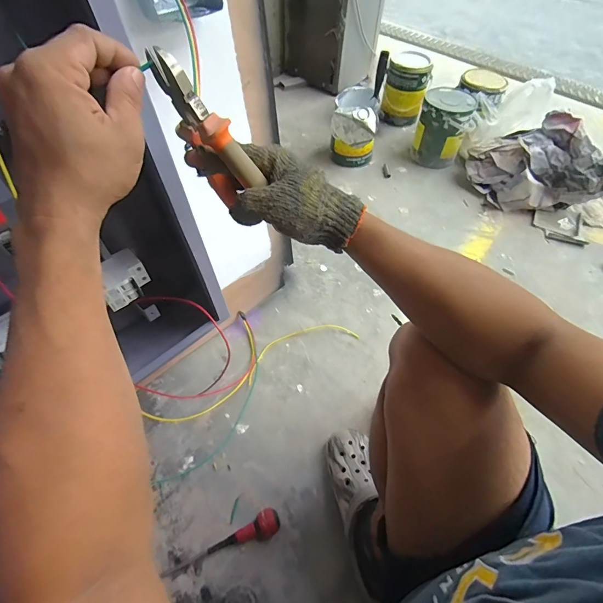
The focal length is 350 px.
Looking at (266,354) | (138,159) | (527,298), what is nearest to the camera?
(138,159)

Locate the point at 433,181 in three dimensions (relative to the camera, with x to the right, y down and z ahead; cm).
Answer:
(46.6, -42.3, 123.8)

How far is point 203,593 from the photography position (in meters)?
0.56

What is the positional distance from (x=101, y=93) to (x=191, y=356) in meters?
0.65

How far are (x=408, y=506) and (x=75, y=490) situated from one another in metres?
0.33

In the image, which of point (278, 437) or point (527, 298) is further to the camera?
point (278, 437)

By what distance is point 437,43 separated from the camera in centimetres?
185.7

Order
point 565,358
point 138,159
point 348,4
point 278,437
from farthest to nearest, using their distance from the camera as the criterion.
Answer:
point 348,4 → point 278,437 → point 565,358 → point 138,159

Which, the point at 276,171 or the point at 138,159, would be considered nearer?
the point at 138,159

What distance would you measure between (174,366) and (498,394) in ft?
2.16

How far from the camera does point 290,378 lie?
78.1 cm

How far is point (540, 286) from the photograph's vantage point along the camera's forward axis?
98.0cm

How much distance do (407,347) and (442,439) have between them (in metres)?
0.10

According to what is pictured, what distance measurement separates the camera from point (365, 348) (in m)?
0.83

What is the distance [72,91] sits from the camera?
204 millimetres

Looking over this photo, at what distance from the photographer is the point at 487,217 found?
111.5 cm

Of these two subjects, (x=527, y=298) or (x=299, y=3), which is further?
(x=299, y=3)

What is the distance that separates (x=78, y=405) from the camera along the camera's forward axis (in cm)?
20.6

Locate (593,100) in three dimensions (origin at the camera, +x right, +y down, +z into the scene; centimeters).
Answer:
(133.4, -91.8, 160.1)

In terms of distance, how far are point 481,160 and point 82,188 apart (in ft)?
4.12

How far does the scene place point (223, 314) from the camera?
1.955 feet

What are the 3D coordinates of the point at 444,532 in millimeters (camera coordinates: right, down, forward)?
(143, 232, 351)

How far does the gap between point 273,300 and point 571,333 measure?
688mm
